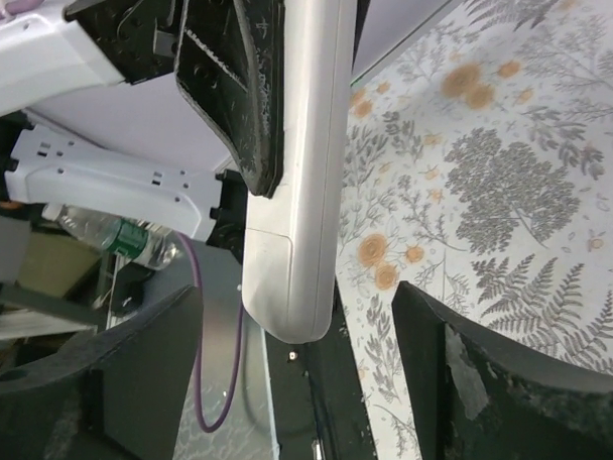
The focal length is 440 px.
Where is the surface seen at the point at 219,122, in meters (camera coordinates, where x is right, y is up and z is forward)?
(-0.033, 0.041, 0.167)

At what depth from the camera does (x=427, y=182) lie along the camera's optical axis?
1.567 ft

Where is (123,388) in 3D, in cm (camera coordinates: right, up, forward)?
(-3.5, -3.0, 8.1)

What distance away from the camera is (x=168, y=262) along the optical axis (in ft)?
2.677

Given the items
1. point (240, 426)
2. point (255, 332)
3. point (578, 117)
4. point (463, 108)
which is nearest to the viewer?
point (578, 117)

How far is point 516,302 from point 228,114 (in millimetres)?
300

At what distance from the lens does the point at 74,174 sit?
405 millimetres

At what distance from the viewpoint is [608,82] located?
0.385 meters

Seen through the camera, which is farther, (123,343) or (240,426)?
(240,426)

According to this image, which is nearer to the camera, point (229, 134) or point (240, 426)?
point (229, 134)

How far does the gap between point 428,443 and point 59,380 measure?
0.275 feet

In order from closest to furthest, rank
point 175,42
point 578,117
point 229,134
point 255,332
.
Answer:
1. point 229,134
2. point 175,42
3. point 578,117
4. point 255,332

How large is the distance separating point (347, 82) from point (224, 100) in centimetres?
6.0

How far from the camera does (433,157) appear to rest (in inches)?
19.15

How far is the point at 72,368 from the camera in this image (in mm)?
74

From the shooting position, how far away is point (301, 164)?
0.429ft

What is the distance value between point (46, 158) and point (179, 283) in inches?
15.48

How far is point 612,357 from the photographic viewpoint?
0.303 m

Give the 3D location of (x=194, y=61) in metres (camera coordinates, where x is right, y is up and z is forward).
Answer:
(-0.047, 0.070, 0.180)

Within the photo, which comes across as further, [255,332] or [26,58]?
[255,332]

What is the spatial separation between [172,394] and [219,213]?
0.349 metres

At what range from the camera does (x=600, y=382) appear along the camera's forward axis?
63mm

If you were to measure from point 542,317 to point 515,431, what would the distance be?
0.325m
